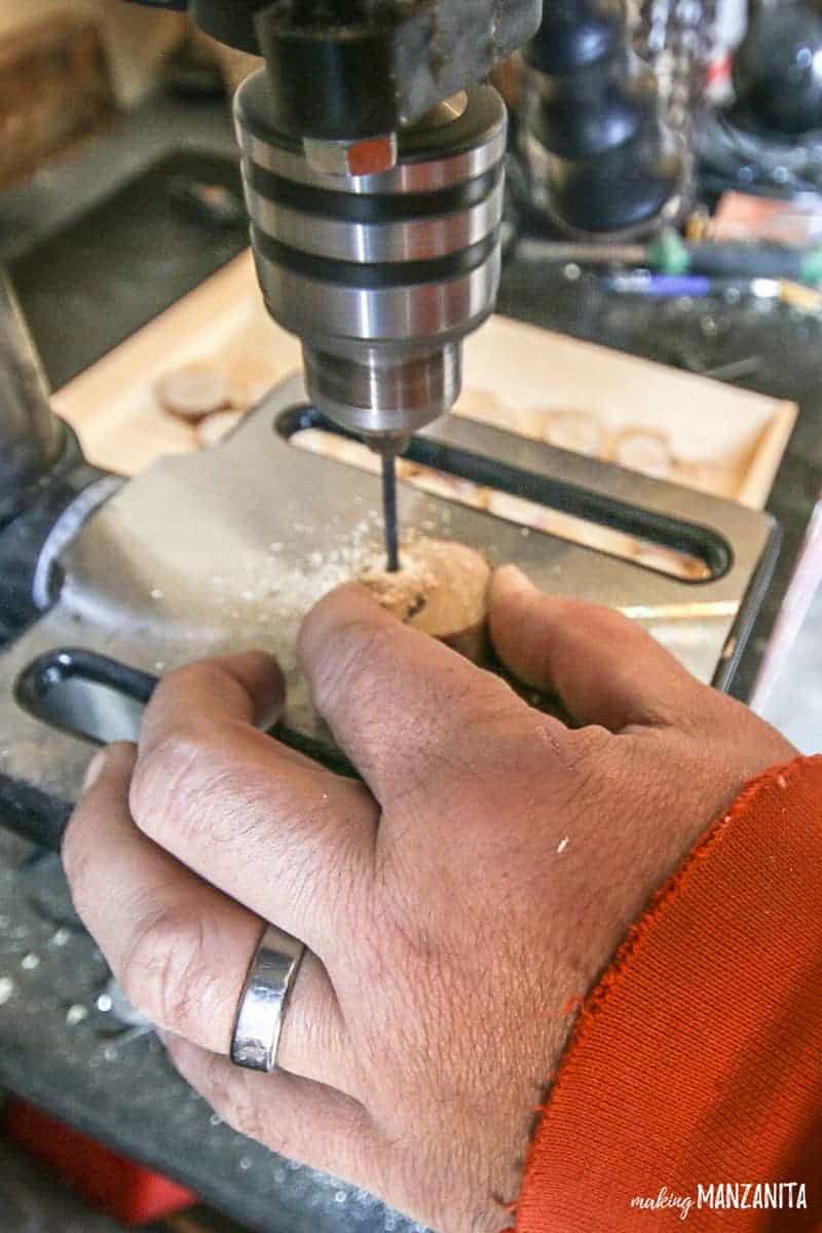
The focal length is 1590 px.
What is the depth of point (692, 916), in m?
0.23
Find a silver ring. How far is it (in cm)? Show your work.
Location: (265, 1000)
Opposite edges: (248, 1069), (282, 930)
Size in the image = √((282 - 248)² + (1069 - 930)²) = 143 px
True size ≈ 2.2 cm
Distance from the camera = focal length × true size / size in the image = 1590 × 2.2 / 143 = 24.5 cm
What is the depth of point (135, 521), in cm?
32.4
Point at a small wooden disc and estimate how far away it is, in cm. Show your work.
Location: (438, 593)
Opposite edges: (376, 567), (486, 630)
Size in the image = √((486 - 376)² + (630 - 567)²) = 127 px
True size ≈ 2.4 cm
Distance from the camera = focal length × true size / size in the image = 1590 × 2.4 / 127 = 30.0 cm
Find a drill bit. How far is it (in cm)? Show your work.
Location: (389, 510)
Opposite edges: (387, 450), (394, 572)
Size in the image = √((394 - 387)² + (572 - 450)²) = 122 px
True size ≈ 2.2 cm
Distance from the camera = focal length × true size / size in the image = 1590 × 2.2 / 122 = 28.7 cm
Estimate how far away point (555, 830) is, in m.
0.23
